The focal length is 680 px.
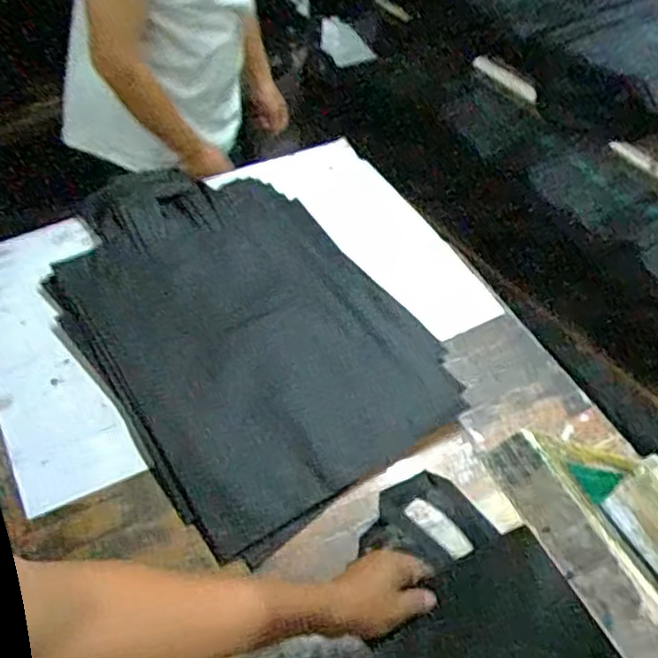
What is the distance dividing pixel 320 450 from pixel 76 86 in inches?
28.73

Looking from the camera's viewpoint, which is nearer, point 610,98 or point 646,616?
point 646,616

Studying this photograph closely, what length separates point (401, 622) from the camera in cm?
62.9

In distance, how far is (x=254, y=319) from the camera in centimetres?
96.5

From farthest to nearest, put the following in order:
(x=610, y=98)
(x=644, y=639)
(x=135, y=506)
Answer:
(x=610, y=98) → (x=135, y=506) → (x=644, y=639)

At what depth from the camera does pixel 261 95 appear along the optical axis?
4.865ft

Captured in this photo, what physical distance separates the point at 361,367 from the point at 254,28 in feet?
2.336

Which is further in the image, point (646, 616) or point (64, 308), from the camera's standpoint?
point (64, 308)

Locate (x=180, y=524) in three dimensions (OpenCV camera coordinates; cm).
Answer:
(-17.6, 23.1, 80.3)

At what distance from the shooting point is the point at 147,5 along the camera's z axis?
103.6 cm

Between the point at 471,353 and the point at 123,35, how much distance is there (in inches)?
28.18

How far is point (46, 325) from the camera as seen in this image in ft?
3.125

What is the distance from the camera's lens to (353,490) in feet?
2.788

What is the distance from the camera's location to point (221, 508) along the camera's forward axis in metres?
0.810

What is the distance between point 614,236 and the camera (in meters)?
1.739

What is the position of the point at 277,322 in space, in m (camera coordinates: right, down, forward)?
(-0.074, -0.009, 0.967)

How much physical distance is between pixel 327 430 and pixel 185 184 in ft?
1.454

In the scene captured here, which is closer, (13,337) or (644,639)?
(644,639)

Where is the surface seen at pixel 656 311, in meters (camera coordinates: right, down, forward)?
(0.810, -0.043, 1.672)

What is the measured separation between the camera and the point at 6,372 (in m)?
0.902

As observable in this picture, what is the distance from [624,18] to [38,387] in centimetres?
133.3

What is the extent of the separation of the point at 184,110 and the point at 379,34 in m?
0.935

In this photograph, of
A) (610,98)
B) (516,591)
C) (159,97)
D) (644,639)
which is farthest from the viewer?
(610,98)
